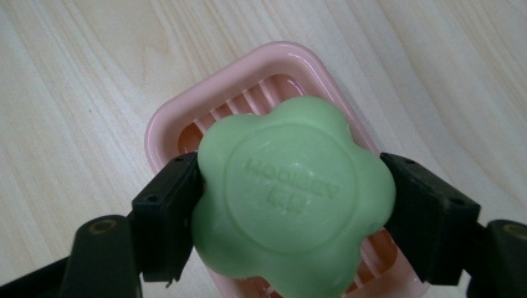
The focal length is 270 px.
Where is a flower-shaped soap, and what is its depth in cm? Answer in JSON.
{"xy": [298, 196], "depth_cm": 7.1}
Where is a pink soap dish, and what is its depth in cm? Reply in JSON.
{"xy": [279, 73], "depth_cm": 11.9}
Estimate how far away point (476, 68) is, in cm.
13.8
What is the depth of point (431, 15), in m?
0.141
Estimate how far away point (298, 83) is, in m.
0.121
